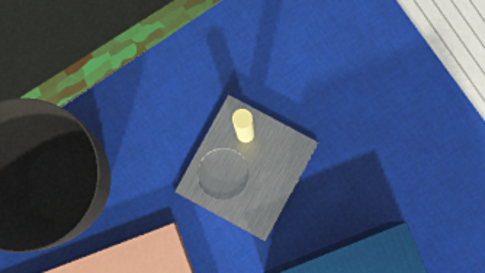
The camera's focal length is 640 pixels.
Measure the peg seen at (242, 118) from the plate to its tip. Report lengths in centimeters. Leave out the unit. 6.6
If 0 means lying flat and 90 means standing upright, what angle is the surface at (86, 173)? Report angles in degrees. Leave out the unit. 0
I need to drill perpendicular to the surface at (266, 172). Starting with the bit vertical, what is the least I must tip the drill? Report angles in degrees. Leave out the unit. 0
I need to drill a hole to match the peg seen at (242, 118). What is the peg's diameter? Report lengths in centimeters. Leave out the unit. 1.2
